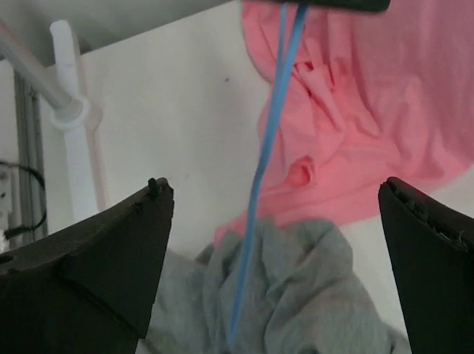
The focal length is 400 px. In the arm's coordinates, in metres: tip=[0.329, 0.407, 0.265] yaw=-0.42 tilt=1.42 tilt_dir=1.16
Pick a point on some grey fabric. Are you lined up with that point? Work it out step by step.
Grey fabric: pixel (308, 310)
Spot straight below the gripper: (303, 290)
Gap right in the picture: about 0.005 m
Gap up in the picture: about -0.019 m
Picture right, in the arm's axes = (cos(yaw), sin(yaw)) = (cos(-0.42), sin(-0.42)) = (0.913, -0.408)
Picture up, in the arm's axes = (-sin(yaw), cos(yaw)) = (0.408, 0.913)
Move = gap right * picture right + gap up * picture up = 0.005 * (0.913, -0.408) + (-0.019) * (0.408, 0.913) = (-0.003, -0.019) m
New position = tip + move = (0.329, 0.407) + (-0.003, -0.019) = (0.326, 0.388) m
Length of the move = sqrt((-0.003)^2 + (-0.019)^2) = 0.019 m
Lined up (within 0.02 m)? 0.019 < 0.02, so yes
